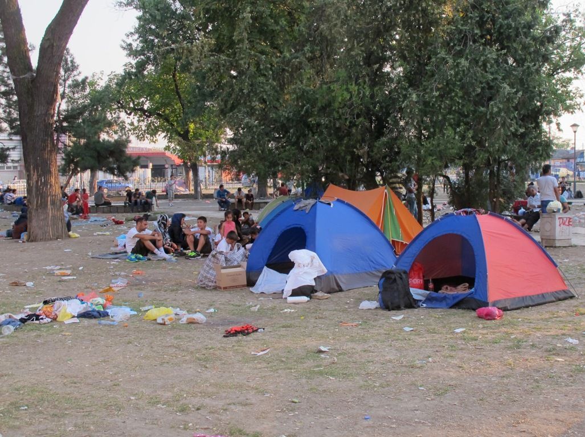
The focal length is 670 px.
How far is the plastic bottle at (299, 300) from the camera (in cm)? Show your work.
Edge pixels: (286, 300), (309, 299)
Real span ≈ 33.4 cm
Span in the image = √((309 − 286)² + (300 − 299)²) = 23 px
Depth = focal length × real span ÷ span in the image = 670 × 33.4 ÷ 23 = 973.0 cm
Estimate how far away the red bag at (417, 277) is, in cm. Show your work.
Edge pixels: (415, 262), (417, 289)
Real span ≈ 38.8 cm
Span in the image = √((417 − 415)² + (289 − 262)²) = 27 px
Depth = focal length × real span ÷ span in the image = 670 × 38.8 ÷ 27 = 962.8 cm
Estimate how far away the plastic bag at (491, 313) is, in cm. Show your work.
Edge pixels: (475, 313), (503, 313)
Real span ≈ 32.7 cm
Span in the image = 503 − 475 = 28 px
Depth = focal length × real span ÷ span in the image = 670 × 32.7 ÷ 28 = 782.5 cm
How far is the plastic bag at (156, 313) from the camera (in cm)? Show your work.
Edge pixels: (143, 318), (172, 308)
Real span ≈ 38.8 cm
Span in the image = √((172 − 143)² + (318 − 308)²) = 31 px
Depth = focal length × real span ÷ span in the image = 670 × 38.8 ÷ 31 = 838.6 cm
